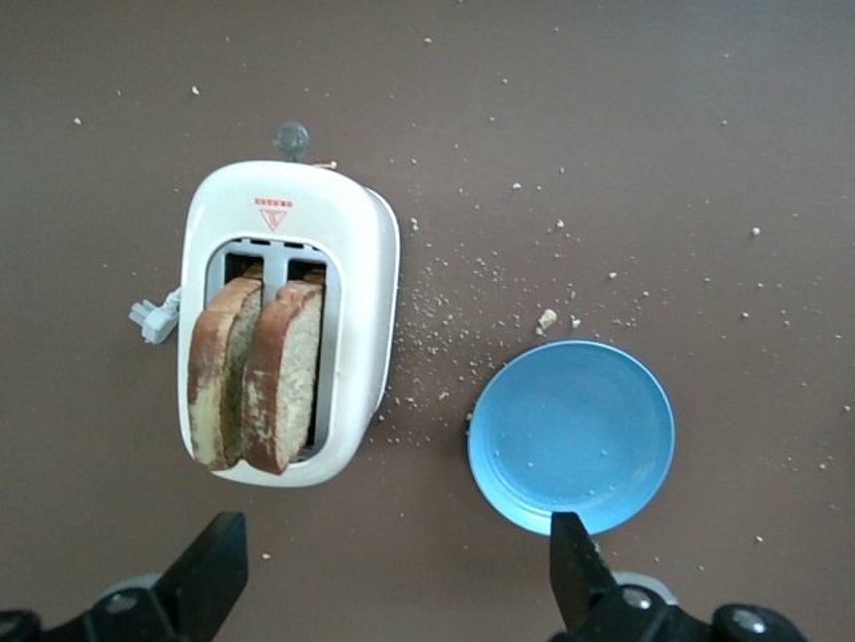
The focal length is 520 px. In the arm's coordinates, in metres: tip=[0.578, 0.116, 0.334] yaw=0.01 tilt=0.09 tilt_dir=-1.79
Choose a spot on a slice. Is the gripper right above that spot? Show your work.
Slice: at (281, 373)
Going straight down, the gripper lands at: (428, 327)
Offset right in the image ≈ -0.071 m
Offset up in the image ≈ 0.020 m (measured parallel to the ground, though from here the point appears below the landing spot)
Image right, in the arm's axes = (cos(yaw), sin(yaw)) = (cos(0.01), sin(0.01)) = (1.000, 0.010)
Image up, in the arm's axes = (-sin(yaw), cos(yaw)) = (-0.010, 1.000)
Move = offset right × image right + offset up × image up = -0.071 × (1.000, 0.010) + 0.020 × (-0.010, 1.000) = (-0.071, 0.019) m
Target = tip + move = (0.578, 0.116) + (-0.071, 0.019) = (0.507, 0.135) m
Distance to move = √((-0.071)² + 0.019²) = 0.073 m
Lined up (within 0.02 m)? 0.073 ≥ 0.02, so no
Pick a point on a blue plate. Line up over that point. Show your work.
Blue plate: at (571, 428)
Going straight down, the gripper lands at: (428, 327)
Offset right in the image ≈ 0.138 m
Offset up in the image ≈ -0.101 m
Image right, in the arm's axes = (cos(yaw), sin(yaw)) = (cos(0.01), sin(0.01)) = (1.000, 0.010)
Image up, in the arm's axes = (-sin(yaw), cos(yaw)) = (-0.010, 1.000)
Move = offset right × image right + offset up × image up = 0.138 × (1.000, 0.010) + (-0.101) × (-0.010, 1.000) = (0.139, -0.100) m
Target = tip + move = (0.578, 0.116) + (0.139, -0.100) = (0.717, 0.016) m
Distance to move = √(0.139² + (-0.100)²) = 0.171 m
Lined up to begin with (within 0.02 m)? 0.171 ≥ 0.02, so no
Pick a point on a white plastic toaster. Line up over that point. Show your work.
White plastic toaster: at (295, 217)
Going straight down, the gripper lands at: (428, 327)
Offset right in the image ≈ -0.077 m
Offset up in the image ≈ 0.102 m
Image right, in the arm's axes = (cos(yaw), sin(yaw)) = (cos(0.01), sin(0.01)) = (1.000, 0.010)
Image up, in the arm's axes = (-sin(yaw), cos(yaw)) = (-0.010, 1.000)
Move = offset right × image right + offset up × image up = -0.077 × (1.000, 0.010) + 0.102 × (-0.010, 1.000) = (-0.078, 0.101) m
Target = tip + move = (0.578, 0.116) + (-0.078, 0.101) = (0.500, 0.217) m
Distance to move = √((-0.078)² + 0.101²) = 0.128 m
Lined up to begin with (within 0.02 m)? 0.128 ≥ 0.02, so no
